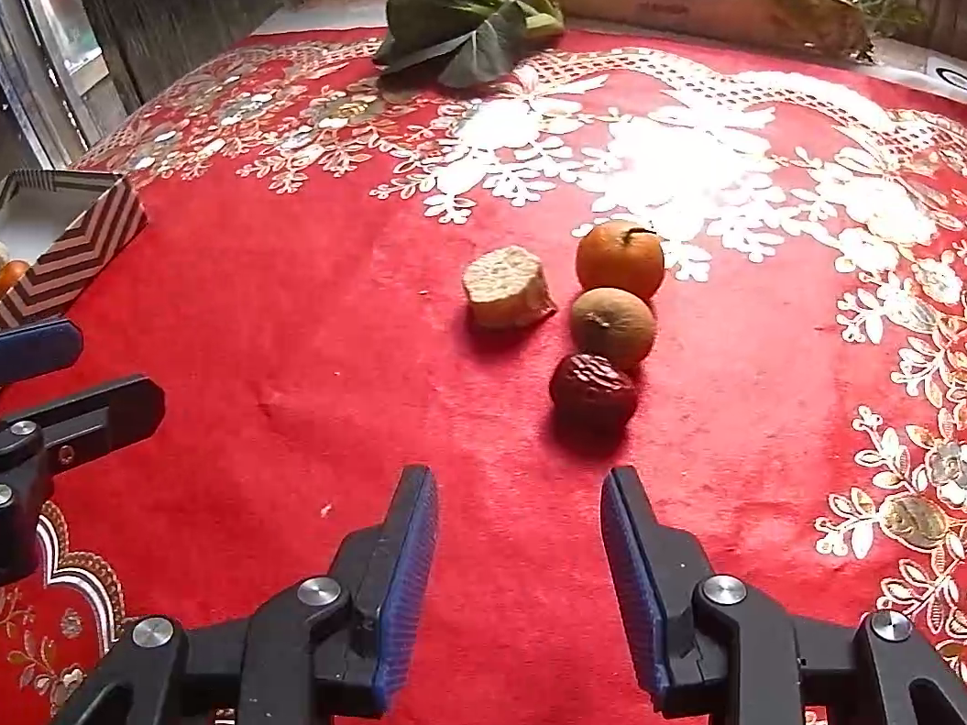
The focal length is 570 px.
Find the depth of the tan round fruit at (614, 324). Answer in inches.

6.8

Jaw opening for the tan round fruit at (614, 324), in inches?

1.1

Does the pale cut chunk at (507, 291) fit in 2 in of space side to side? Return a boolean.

true

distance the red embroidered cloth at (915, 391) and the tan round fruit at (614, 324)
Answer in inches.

4.6

